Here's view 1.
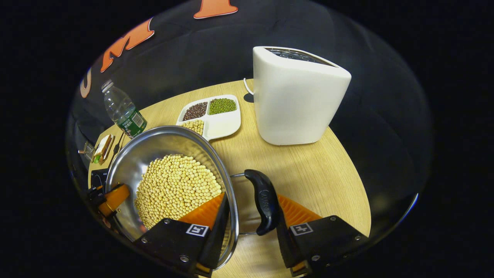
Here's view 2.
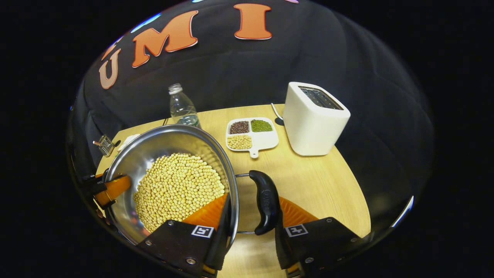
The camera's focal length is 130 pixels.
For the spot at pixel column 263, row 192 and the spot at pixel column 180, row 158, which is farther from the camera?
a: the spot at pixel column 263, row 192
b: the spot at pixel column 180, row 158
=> b
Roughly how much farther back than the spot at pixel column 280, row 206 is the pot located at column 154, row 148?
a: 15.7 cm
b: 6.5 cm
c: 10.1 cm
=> c
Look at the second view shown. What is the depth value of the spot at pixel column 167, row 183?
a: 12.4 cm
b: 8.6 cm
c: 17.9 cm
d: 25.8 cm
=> c
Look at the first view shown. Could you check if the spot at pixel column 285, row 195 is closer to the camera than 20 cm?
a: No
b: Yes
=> b
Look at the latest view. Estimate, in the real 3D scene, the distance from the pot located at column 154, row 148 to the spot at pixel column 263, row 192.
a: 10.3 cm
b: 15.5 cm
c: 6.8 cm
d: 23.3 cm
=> d
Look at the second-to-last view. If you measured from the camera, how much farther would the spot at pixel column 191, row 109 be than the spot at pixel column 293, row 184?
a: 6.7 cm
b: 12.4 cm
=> b
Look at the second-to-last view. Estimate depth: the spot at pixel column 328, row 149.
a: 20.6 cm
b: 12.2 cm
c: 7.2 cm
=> a
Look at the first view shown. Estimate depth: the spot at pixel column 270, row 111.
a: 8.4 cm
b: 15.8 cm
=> b
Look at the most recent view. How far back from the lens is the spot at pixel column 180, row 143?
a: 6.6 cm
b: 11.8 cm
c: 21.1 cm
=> c
